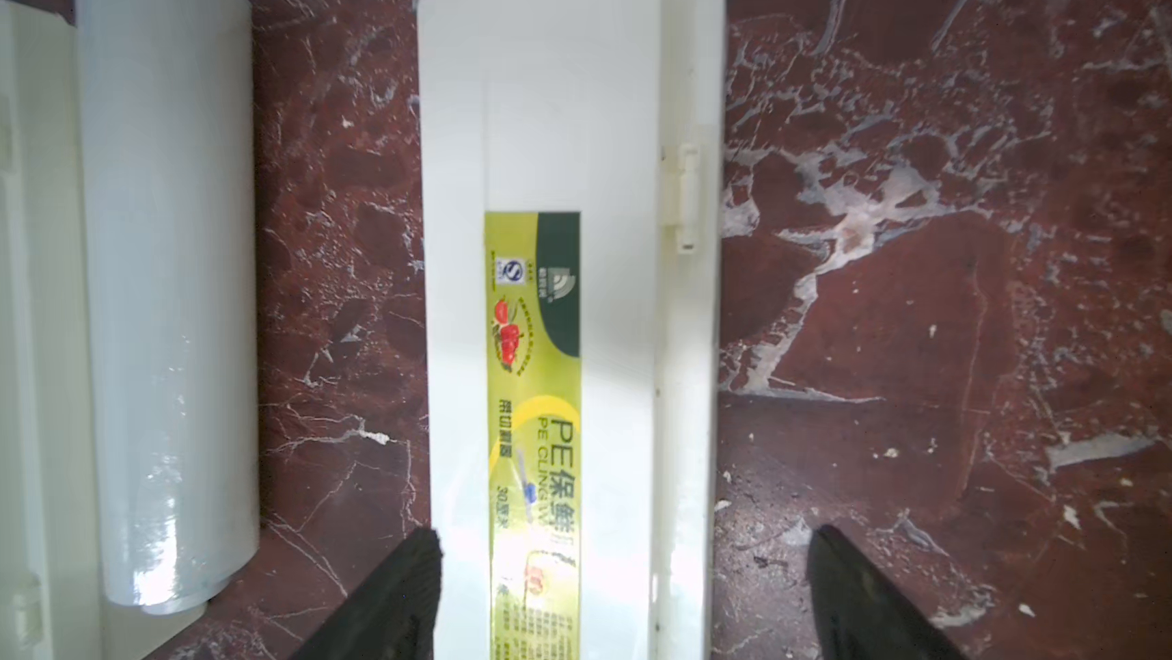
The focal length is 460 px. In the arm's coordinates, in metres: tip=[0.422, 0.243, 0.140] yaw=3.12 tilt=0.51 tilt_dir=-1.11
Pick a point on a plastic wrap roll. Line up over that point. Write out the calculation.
Plastic wrap roll: pixel (160, 18)
Where the gripper would land: (655, 478)
Gap right in the image ≈ -0.246 m
Gap up in the image ≈ 0.167 m
Image right, in the arm's axes = (cos(yaw), sin(yaw)) = (cos(3.12), sin(3.12)) = (-1.000, 0.022)
Image up, in the arm's axes = (-sin(yaw), cos(yaw)) = (-0.022, -1.000)
Move = gap right · image right + gap up · image up = -0.246 · (-1.000, 0.022) + 0.167 · (-0.022, -1.000) = (0.242, -0.172) m
Target = tip + move = (0.422, 0.243) + (0.242, -0.172) = (0.664, 0.071) m
Distance to move = √(0.242² + (-0.172)²) = 0.297 m
Lined up to begin with (within 0.02 m)? 0.297 ≥ 0.02, so no
